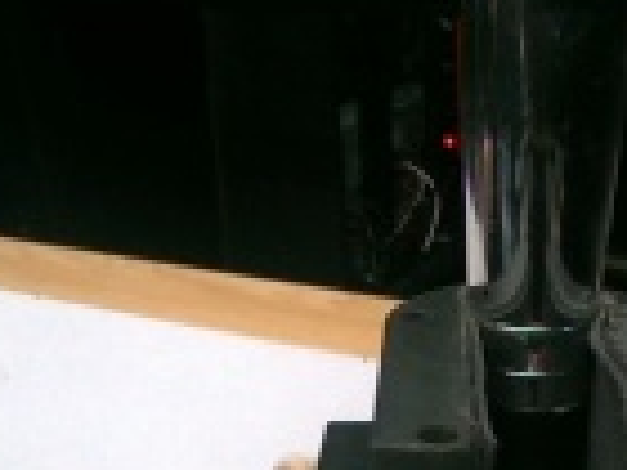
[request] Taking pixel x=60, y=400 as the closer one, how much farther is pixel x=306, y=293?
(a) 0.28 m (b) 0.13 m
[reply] b
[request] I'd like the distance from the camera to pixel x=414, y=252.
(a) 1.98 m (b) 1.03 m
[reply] a
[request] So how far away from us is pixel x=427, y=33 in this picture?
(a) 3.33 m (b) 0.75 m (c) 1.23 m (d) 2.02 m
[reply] d
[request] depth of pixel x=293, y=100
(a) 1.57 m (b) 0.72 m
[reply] a
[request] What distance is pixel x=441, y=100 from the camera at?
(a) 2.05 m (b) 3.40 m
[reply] a
